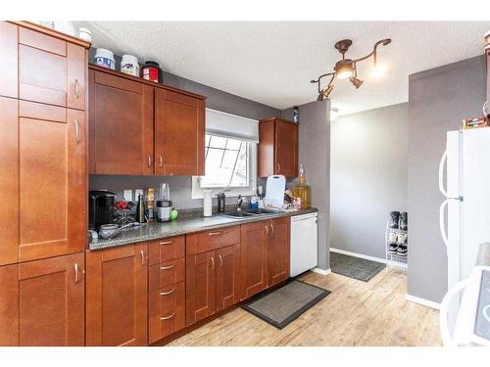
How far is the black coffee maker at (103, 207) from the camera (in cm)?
169.8
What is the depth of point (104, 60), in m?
1.783
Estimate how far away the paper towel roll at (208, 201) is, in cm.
256.6
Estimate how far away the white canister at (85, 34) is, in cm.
149.5
